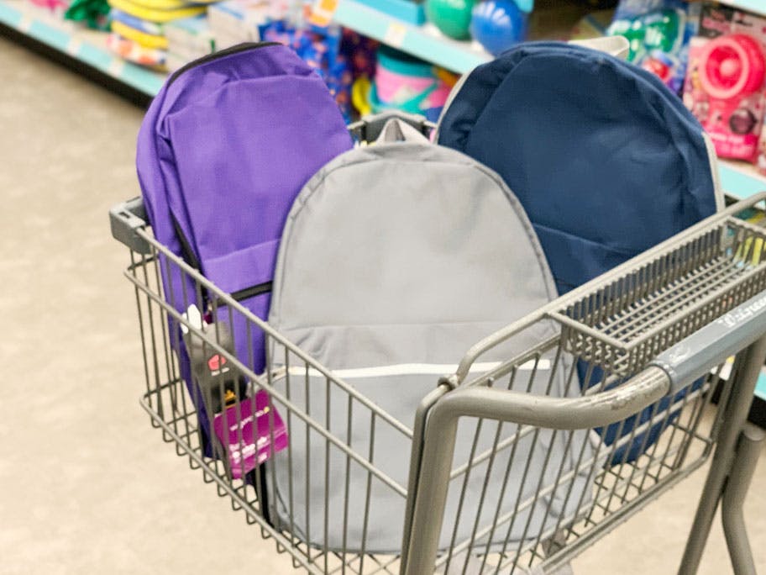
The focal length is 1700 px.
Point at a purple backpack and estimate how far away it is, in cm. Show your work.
Pixel: (233, 176)
Opposite edges: (202, 429), (257, 46)
Apparent span = sqrt((257 - 202)^2 + (429 - 46)^2) = 387 px
Actual span: about 38.7 cm
Distance from the camera = focal length * actual span / apparent span = 1700 * 38.7 / 387 = 170.0 cm
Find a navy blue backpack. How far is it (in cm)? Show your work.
Pixel: (587, 163)
Opposite edges: (521, 45), (699, 384)
Apparent span = sqrt((699 - 521)^2 + (384 - 45)^2) = 383 px
Actual span: about 38.9 cm
Distance from the camera = focal length * actual span / apparent span = 1700 * 38.9 / 383 = 172.7 cm
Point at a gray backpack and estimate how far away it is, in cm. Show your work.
Pixel: (398, 335)
Opposite edges: (387, 551), (418, 137)
Apparent span = sqrt((418 - 387)^2 + (551 - 137)^2) = 415 px
Actual span: about 42.1 cm
Distance from the camera = focal length * actual span / apparent span = 1700 * 42.1 / 415 = 172.5 cm
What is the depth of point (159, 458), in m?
2.319
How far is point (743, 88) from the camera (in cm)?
227.5
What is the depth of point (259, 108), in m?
1.720
